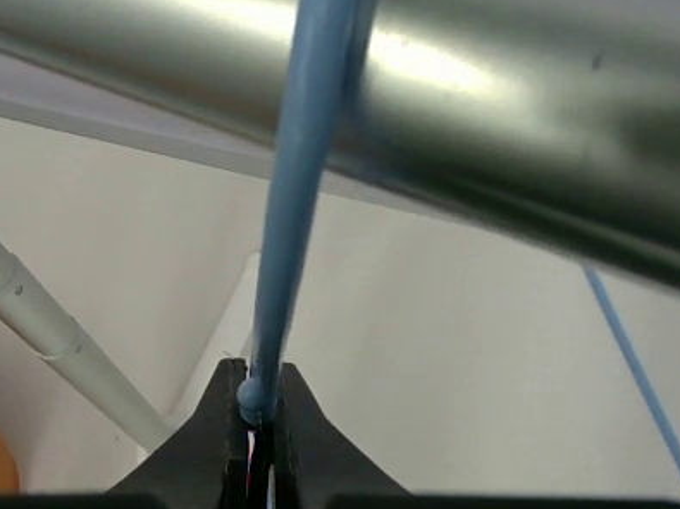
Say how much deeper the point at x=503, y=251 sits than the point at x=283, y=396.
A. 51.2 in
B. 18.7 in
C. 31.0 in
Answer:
B
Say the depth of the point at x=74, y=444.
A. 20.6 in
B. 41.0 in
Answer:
A
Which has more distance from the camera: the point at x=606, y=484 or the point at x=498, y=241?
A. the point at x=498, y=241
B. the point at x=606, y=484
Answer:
A
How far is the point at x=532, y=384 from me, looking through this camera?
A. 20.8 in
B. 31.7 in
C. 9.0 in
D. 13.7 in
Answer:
A
